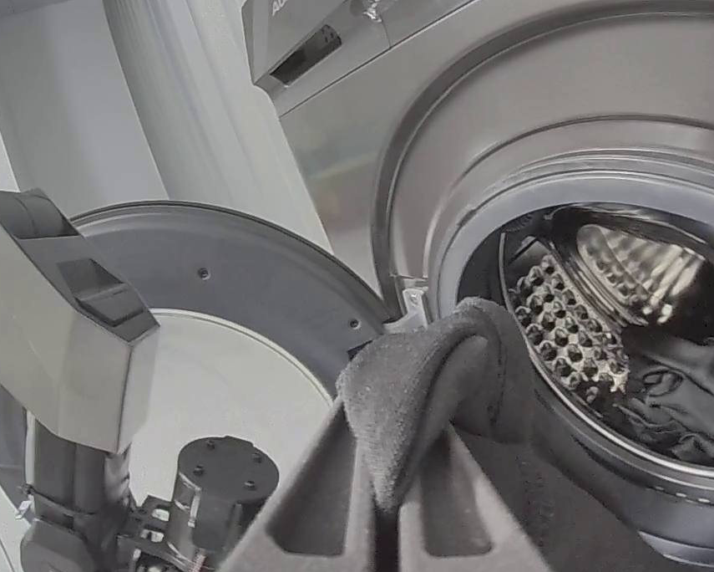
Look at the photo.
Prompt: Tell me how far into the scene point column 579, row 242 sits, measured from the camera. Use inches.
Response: 22.0

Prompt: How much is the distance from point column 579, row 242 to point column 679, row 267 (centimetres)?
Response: 13.9

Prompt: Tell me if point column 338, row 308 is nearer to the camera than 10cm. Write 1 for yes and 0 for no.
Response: 0

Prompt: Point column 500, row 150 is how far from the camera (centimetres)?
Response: 22.8

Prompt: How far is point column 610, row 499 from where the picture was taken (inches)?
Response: 13.4

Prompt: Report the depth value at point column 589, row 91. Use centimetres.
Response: 16.4

